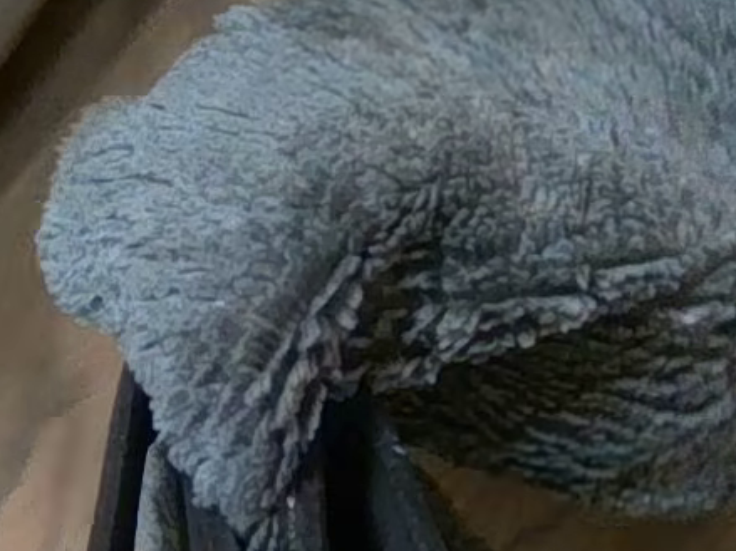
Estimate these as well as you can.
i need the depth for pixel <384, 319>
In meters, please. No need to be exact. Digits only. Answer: 0.11
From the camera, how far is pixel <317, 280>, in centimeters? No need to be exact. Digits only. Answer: 10
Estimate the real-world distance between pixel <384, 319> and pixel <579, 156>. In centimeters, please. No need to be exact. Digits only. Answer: 3
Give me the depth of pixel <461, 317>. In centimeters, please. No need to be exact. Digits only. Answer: 11
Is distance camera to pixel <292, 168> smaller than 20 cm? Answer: Yes
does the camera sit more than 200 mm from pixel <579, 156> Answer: No
